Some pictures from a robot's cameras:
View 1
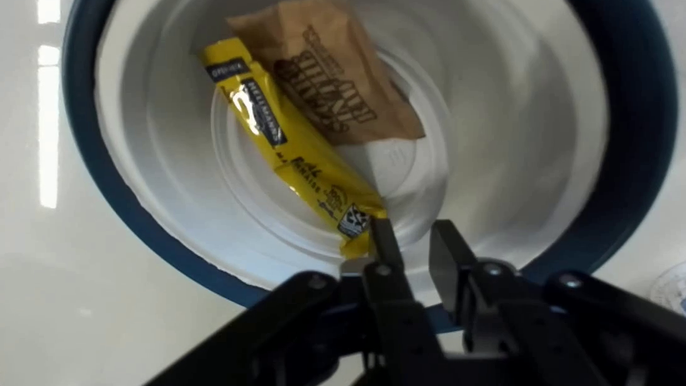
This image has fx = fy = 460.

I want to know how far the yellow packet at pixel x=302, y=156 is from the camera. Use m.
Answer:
0.157 m
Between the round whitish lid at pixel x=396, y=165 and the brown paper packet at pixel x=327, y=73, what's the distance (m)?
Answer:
0.057 m
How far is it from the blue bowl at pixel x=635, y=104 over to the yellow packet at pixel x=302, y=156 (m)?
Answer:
0.098 m
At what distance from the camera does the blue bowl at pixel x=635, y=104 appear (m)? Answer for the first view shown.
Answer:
0.128 m
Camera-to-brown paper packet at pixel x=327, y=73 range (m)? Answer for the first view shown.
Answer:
0.134 m
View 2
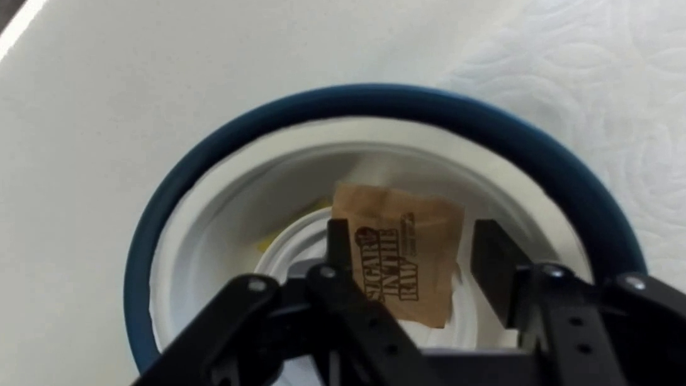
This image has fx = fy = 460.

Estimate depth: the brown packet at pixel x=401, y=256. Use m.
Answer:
0.163 m
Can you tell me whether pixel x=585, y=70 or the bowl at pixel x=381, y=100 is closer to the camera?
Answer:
the bowl at pixel x=381, y=100
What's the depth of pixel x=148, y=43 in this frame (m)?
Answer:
0.196 m
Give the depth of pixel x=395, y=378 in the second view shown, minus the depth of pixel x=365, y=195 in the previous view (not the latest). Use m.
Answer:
-0.096 m
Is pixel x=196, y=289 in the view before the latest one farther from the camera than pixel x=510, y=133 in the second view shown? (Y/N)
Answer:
Y
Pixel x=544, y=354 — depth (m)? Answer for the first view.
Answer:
0.088 m
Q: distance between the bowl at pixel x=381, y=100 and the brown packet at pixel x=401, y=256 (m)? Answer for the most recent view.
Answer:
0.056 m
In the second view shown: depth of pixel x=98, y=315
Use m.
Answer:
0.249 m
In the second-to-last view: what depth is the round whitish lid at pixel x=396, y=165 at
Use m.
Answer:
0.179 m
